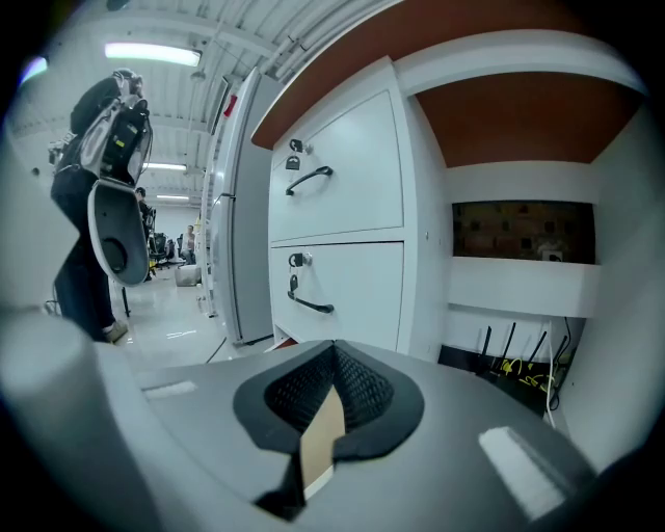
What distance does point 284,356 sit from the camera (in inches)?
3.10

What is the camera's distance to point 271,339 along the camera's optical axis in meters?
0.706

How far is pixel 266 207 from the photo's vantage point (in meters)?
0.666

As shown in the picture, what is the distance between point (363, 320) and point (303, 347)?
0.095 metres

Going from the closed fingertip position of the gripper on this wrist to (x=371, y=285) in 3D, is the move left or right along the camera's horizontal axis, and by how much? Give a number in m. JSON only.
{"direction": "right", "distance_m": 0.046}

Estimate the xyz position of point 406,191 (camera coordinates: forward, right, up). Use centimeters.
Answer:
(12.8, 6.5, 6.5)

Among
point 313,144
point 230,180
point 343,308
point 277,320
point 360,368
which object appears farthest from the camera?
point 230,180

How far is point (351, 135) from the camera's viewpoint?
0.164m

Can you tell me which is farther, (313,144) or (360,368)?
(313,144)

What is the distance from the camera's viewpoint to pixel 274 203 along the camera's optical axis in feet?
1.037

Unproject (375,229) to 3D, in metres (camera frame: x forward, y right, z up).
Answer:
(0.155, 0.042, 0.035)

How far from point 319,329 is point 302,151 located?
0.930 ft

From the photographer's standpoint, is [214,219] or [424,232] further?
[214,219]

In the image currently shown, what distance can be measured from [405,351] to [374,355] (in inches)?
3.02

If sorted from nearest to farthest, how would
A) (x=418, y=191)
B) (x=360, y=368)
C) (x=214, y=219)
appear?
(x=360, y=368) < (x=418, y=191) < (x=214, y=219)

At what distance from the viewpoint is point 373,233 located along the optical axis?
6.15 inches

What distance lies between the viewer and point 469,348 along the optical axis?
0.412 meters

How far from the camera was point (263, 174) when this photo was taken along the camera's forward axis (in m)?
0.634

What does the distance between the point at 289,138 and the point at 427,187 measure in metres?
0.291

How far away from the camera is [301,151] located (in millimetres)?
213

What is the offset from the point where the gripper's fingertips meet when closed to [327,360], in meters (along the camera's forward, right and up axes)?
(-0.014, 0.002, -0.010)

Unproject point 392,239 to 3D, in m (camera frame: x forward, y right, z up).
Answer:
(0.142, 0.054, 0.022)

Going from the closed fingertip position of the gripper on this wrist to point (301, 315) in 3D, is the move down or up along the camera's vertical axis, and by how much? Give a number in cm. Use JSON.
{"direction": "down", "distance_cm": 3.9}

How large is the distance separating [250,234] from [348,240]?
590mm

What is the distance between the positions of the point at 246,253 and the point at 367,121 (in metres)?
0.637

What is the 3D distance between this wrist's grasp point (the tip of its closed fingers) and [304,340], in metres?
0.187

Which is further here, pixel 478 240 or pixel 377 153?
pixel 478 240
